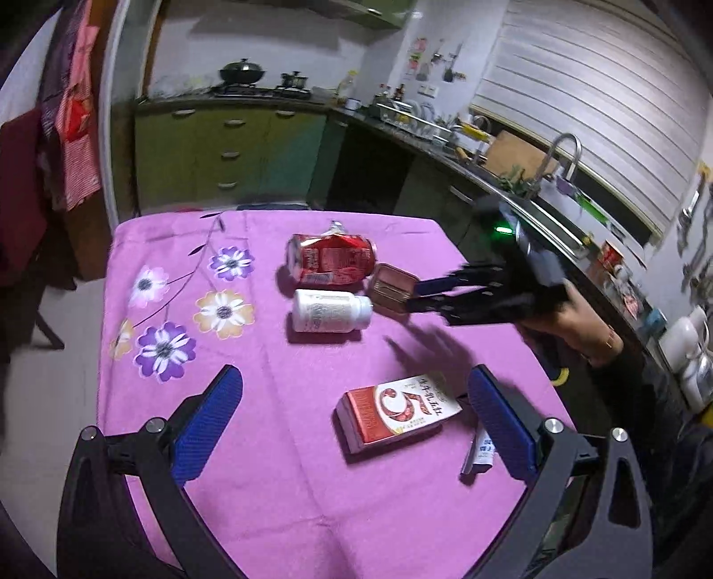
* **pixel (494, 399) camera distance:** 3.4 in.
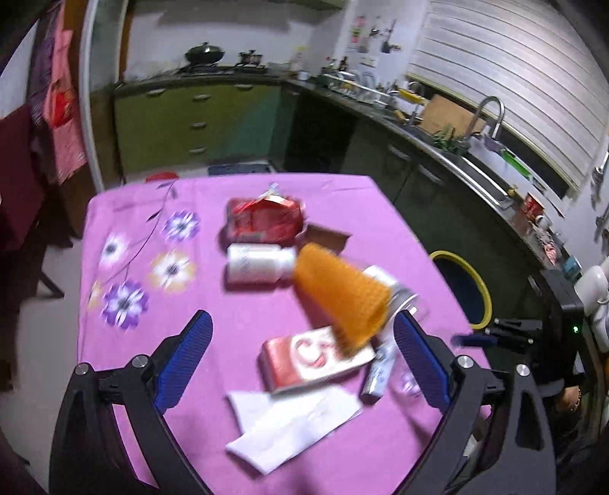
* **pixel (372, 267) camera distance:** 10.9 in.
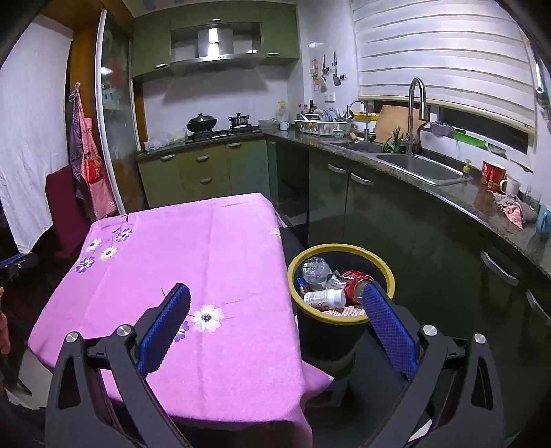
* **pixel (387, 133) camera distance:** 43.5 in.
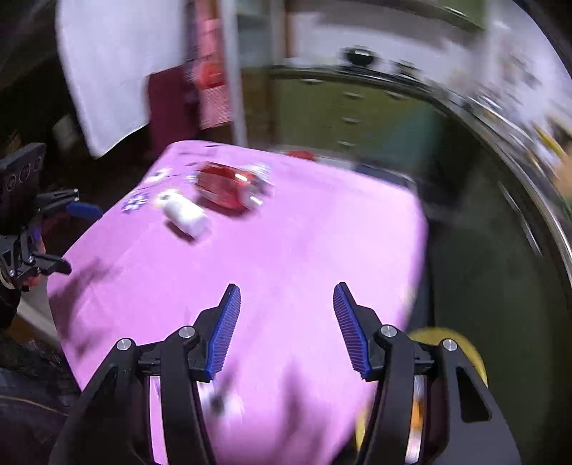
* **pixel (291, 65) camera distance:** 59.5 in.
